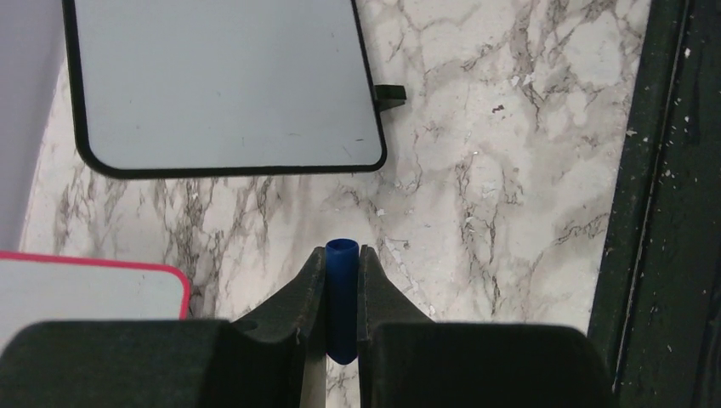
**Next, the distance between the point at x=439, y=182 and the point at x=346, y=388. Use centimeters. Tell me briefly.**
Around 20.3 centimetres, point to point.

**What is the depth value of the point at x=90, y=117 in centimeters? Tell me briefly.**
The depth is 19.7 centimetres.

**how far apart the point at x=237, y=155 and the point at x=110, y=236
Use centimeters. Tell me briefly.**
approx 33.3 centimetres

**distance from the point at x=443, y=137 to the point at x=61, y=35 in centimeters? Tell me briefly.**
That's roughly 58.9 centimetres.

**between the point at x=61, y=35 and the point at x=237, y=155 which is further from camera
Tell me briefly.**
It would be the point at x=61, y=35.

